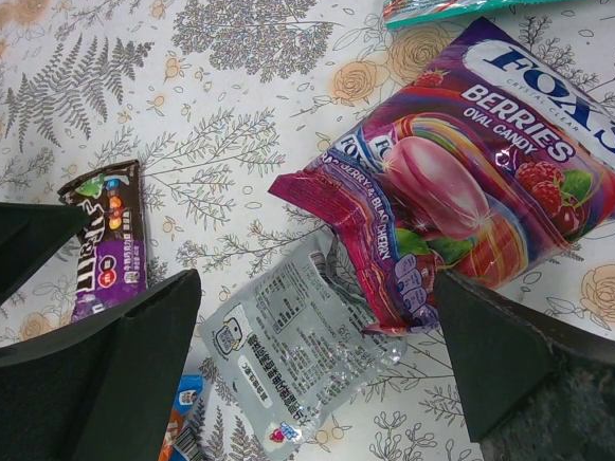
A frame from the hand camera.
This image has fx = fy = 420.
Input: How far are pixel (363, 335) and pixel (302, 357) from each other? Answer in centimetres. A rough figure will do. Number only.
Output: 4
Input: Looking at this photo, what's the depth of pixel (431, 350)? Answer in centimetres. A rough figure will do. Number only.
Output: 21
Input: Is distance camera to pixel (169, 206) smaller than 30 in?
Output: Yes.
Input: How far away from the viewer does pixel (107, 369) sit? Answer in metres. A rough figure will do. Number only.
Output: 0.09
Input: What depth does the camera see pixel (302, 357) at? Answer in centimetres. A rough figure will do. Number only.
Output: 21
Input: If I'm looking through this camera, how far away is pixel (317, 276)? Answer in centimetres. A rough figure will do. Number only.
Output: 21
